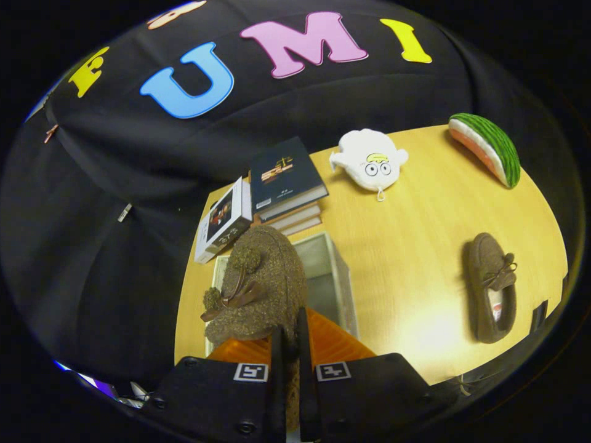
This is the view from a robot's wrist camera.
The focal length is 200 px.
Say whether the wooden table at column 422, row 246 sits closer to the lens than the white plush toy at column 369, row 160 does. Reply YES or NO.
YES
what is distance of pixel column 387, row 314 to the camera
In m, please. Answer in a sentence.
The z-distance from the camera to pixel column 387, row 314 is 0.300 m.
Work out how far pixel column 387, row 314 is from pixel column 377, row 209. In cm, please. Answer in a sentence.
The estimated distance from pixel column 377, row 209 to pixel column 387, row 314 is 26.5 cm.
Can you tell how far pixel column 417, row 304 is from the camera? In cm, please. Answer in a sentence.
The distance between the lens and pixel column 417, row 304 is 28.3 cm.
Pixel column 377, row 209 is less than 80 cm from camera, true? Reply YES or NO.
YES
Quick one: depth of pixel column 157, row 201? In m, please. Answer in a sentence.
Seen from the camera, pixel column 157, row 201 lies at a depth of 0.802 m.
